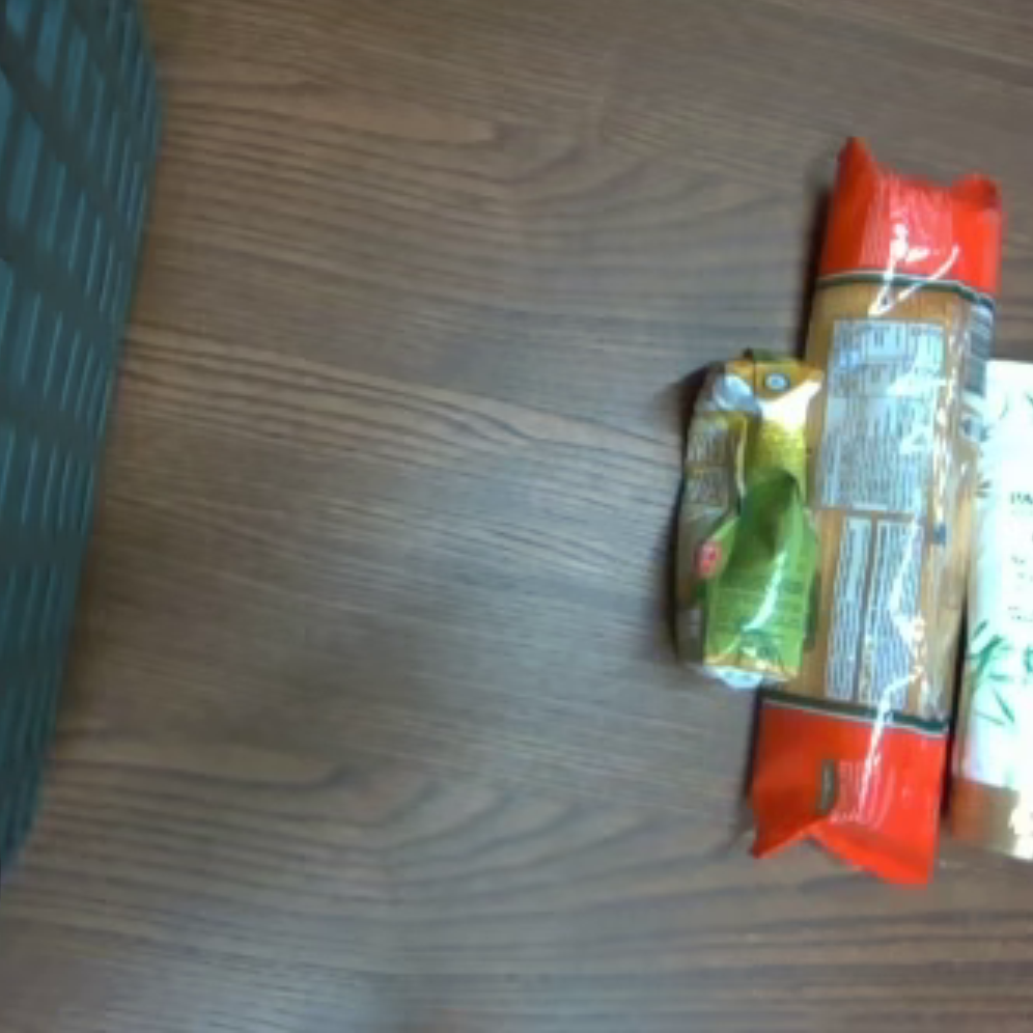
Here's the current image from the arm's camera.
so where's the packet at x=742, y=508 relative to the camera? x, y, z please, in m, axes x forward, y left, z up.
Answer:
(0.397, -0.091, -0.013)
